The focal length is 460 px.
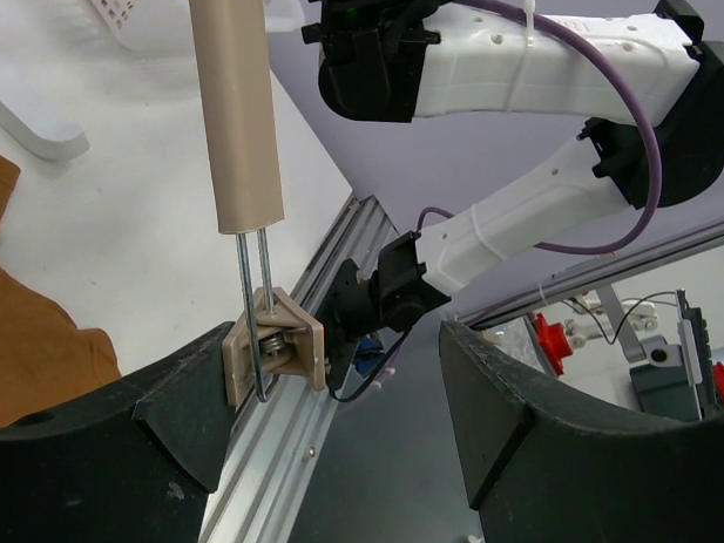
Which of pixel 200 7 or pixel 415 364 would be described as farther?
pixel 415 364

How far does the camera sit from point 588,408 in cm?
7.5

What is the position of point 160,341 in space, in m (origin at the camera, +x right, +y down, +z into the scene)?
(-0.158, 0.055, 0.357)

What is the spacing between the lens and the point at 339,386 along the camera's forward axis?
51.1cm

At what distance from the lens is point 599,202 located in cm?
38.2

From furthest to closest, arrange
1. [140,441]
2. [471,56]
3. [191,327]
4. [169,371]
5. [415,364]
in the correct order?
[415,364] → [191,327] → [471,56] → [169,371] → [140,441]

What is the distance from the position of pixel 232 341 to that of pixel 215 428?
0.03 metres

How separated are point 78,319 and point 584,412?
1.089ft

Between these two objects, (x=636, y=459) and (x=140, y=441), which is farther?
(x=140, y=441)

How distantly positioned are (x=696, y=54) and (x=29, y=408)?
1.520 feet

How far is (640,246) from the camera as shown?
731mm

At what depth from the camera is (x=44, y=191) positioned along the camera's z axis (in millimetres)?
326

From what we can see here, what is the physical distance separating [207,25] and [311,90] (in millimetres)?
651

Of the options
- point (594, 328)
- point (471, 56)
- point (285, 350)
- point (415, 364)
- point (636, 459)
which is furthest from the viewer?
point (594, 328)

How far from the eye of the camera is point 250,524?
14.02 inches

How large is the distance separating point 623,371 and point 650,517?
2.93 m

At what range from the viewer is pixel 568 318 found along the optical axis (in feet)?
4.74

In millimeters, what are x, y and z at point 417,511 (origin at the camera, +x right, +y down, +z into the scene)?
(68, 296, 558)

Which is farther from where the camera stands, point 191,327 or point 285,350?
point 191,327

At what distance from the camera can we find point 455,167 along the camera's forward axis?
2.429 feet

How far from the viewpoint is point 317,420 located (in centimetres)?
46.5

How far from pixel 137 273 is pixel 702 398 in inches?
25.40

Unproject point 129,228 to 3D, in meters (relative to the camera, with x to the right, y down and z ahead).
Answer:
(-0.191, -0.036, 0.374)
